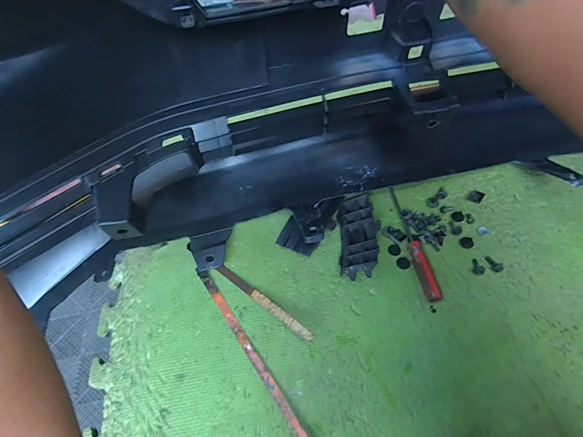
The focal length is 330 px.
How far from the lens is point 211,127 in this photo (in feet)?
1.491

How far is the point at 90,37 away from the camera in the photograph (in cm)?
36.2

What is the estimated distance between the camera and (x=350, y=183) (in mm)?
565

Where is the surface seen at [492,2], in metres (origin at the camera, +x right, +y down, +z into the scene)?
(0.107, -0.116, 0.177)

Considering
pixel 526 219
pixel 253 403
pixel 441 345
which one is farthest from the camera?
pixel 526 219

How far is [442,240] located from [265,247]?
281 millimetres

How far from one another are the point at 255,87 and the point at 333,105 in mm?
119

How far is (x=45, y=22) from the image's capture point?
0.331m

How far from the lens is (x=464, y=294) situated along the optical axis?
489 millimetres

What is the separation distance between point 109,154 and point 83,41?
126 millimetres

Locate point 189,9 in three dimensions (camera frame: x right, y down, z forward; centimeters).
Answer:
(-10.3, -21.2, 33.5)

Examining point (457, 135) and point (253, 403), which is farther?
point (457, 135)

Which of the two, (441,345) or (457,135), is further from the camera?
(457,135)

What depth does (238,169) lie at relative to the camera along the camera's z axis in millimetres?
583

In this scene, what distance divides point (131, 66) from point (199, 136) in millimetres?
113

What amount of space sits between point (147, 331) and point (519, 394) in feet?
1.634

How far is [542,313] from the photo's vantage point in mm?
466

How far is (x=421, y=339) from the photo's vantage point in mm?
459

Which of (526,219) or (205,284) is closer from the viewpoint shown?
(205,284)

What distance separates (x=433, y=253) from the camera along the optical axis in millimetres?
524

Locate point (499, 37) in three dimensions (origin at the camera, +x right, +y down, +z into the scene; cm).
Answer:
(11.8, -10.3, 18.8)

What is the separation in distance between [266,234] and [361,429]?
29.4cm

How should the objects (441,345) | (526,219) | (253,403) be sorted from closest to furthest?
(253,403)
(441,345)
(526,219)
